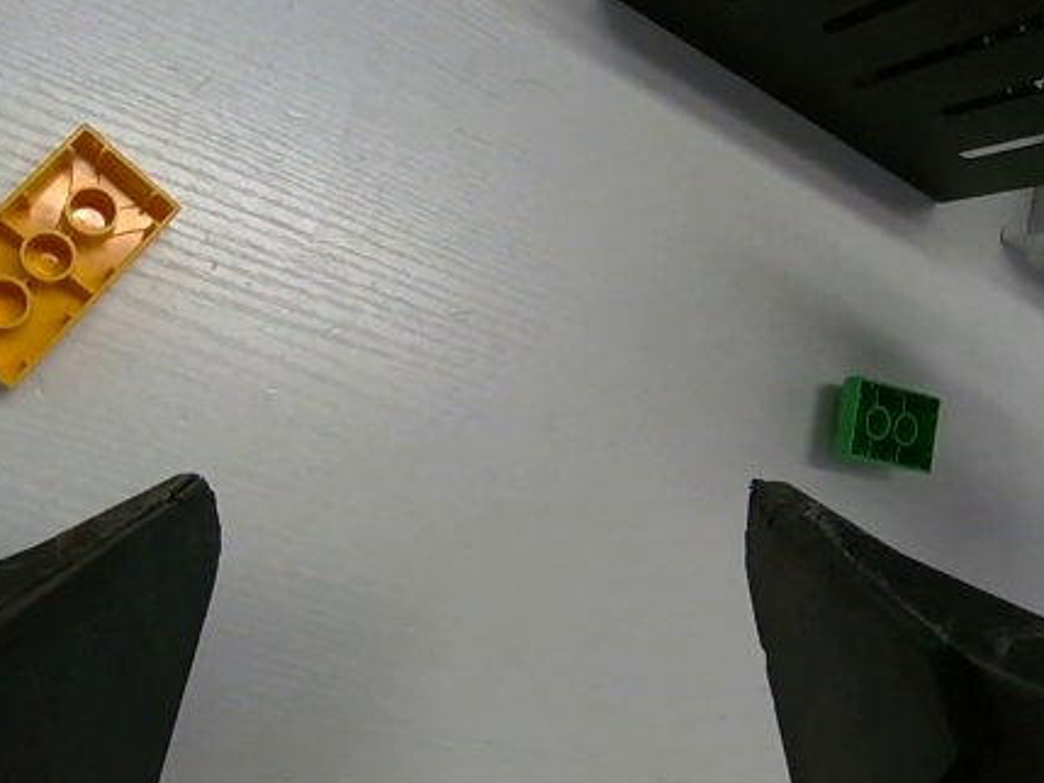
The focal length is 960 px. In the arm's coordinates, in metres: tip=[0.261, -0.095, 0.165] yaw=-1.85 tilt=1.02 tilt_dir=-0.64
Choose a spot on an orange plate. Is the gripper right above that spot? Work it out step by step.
Orange plate: at (37, 256)
Where the gripper would land: (240, 464)
Error right in the image ≈ -0.055 m
Error up in the image ≈ 0.055 m
Image right, in the arm's axes = (cos(yaw), sin(yaw)) = (cos(-1.85), sin(-1.85)) = (-0.276, -0.961)
Image up, in the arm's axes = (-sin(yaw), cos(yaw)) = (0.961, -0.276)
Move = error right × image right + error up × image up = -0.055 × (-0.276, -0.961) + 0.055 × (0.961, -0.276) = (0.068, 0.038) m
Goal = tip + move = (0.261, -0.095) + (0.068, 0.038) = (0.329, -0.057) m
Length of the move = √(0.068² + 0.038²) = 0.078 m
Lined up (within 0.02 m)? 0.078 ≥ 0.02, so no
